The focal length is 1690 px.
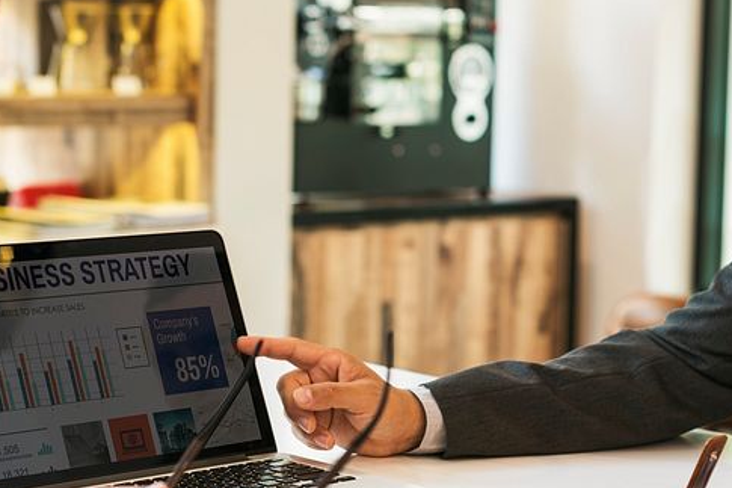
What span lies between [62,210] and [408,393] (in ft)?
8.14

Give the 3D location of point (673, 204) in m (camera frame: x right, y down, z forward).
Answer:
(0.98, -0.12, 5.36)

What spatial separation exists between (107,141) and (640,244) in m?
1.71

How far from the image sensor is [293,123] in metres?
4.70

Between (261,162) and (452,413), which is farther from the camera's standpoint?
(261,162)

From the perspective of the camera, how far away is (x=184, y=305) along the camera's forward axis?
174 cm

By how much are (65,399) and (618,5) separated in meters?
3.90

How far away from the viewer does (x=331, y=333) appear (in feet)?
15.5

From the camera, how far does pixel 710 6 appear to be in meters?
5.32

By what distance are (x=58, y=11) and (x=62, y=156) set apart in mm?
432

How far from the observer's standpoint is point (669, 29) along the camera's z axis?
17.2ft

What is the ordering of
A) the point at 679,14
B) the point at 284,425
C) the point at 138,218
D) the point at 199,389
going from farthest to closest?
the point at 679,14
the point at 138,218
the point at 284,425
the point at 199,389

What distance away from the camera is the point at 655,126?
522cm

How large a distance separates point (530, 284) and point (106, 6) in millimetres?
1650

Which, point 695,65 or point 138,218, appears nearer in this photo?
point 138,218

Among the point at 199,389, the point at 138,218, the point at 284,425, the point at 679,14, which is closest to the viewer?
the point at 199,389

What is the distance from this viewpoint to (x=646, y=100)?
17.1 ft

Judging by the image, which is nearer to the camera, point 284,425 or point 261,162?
point 284,425

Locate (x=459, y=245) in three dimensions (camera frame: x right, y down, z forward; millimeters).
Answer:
(277, 4, 4991)

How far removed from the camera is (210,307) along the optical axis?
1755 millimetres

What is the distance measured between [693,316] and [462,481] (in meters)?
0.49

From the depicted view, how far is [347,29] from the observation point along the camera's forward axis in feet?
15.6

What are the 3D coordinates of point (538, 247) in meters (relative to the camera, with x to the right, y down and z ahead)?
(0.54, 0.01, 5.27)
